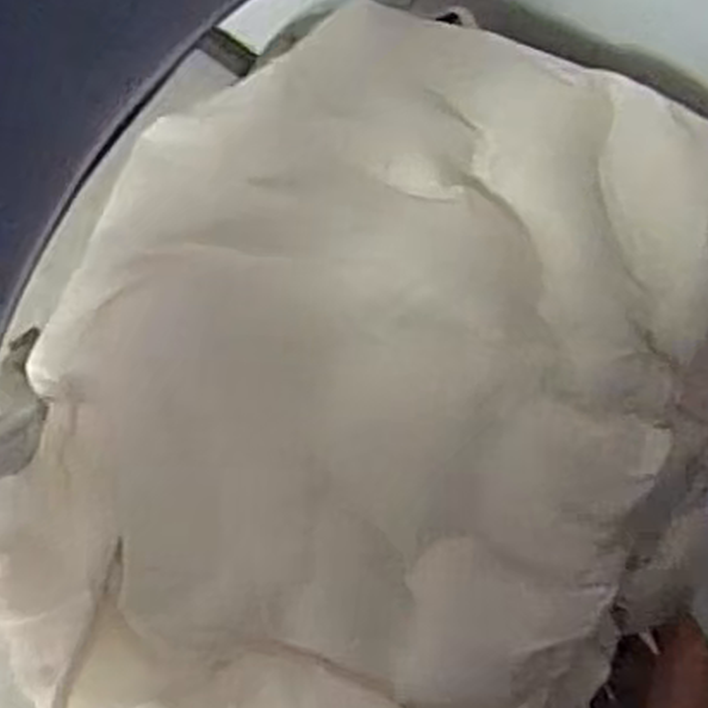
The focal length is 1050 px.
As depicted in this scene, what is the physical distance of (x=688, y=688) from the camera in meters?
0.555

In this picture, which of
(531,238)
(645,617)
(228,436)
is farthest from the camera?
(645,617)

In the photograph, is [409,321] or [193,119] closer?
[409,321]

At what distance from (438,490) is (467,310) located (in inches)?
2.95

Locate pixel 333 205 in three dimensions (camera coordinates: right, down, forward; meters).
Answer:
(-0.009, -0.064, 0.452)

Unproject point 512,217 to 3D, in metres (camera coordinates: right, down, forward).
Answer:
(0.070, -0.061, 0.471)

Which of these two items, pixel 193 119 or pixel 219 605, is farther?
pixel 193 119

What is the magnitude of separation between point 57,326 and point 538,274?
225mm

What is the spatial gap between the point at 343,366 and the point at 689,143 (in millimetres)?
197

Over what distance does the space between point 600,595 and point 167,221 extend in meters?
0.248

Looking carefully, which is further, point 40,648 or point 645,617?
point 645,617

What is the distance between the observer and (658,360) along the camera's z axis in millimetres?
490

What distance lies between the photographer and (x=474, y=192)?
463 millimetres

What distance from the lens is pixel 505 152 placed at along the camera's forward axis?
472mm

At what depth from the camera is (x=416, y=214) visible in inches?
17.59

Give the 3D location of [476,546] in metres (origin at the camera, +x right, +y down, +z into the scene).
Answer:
(0.050, 0.079, 0.436)

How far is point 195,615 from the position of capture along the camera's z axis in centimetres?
43.3

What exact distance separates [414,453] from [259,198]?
0.132 metres

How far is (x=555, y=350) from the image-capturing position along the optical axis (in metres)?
0.461

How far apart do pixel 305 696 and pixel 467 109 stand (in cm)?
26.5

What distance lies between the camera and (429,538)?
434mm

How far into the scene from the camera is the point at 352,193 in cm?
45.3

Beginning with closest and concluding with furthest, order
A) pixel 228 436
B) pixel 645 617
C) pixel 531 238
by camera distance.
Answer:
pixel 228 436
pixel 531 238
pixel 645 617
